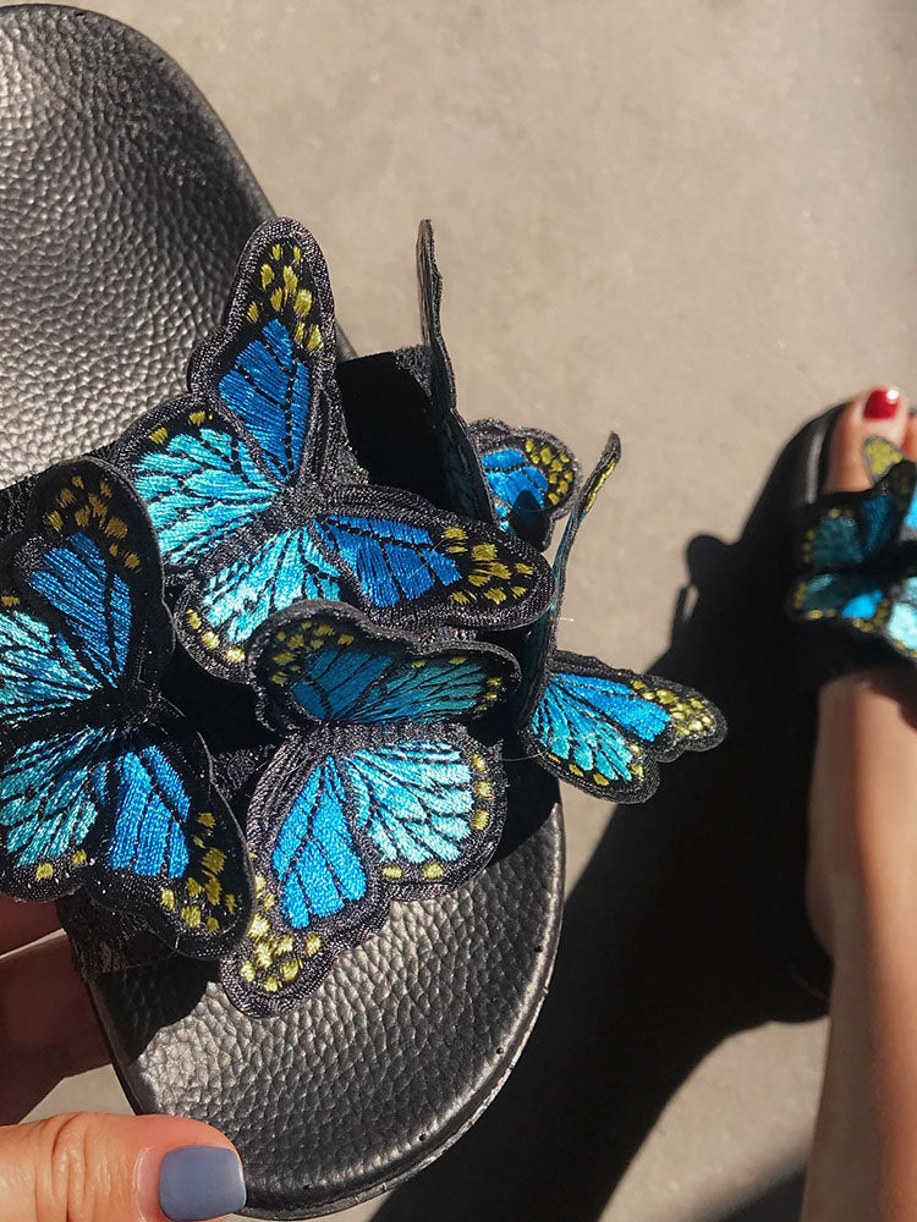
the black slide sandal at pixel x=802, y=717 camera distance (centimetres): 47.9
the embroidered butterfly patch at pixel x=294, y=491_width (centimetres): 6.8
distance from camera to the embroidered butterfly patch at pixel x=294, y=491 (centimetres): 25.6
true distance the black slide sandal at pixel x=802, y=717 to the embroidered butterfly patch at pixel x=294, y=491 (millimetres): 281
